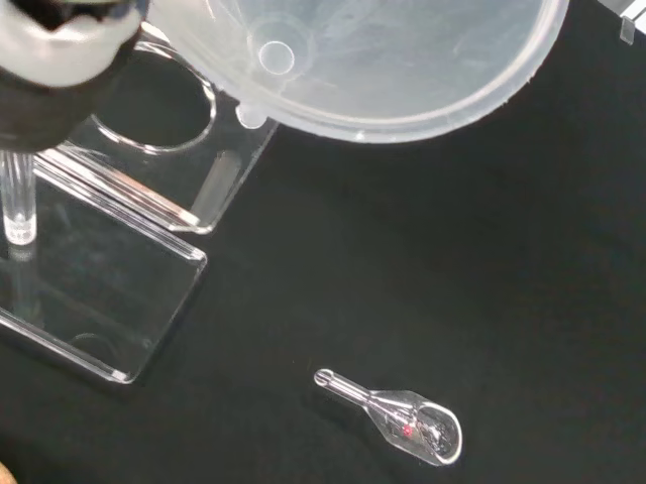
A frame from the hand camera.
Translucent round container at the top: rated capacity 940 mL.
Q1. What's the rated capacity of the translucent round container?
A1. 940 mL

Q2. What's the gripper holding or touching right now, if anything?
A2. No gripper contact is clearly visible

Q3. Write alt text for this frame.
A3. A small clear flask-shaped piece lies on a black surface near clear plastic parts and a translucent round container.

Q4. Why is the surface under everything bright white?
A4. It isn't white; the surface is black.

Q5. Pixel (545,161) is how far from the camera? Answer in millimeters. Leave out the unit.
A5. 578

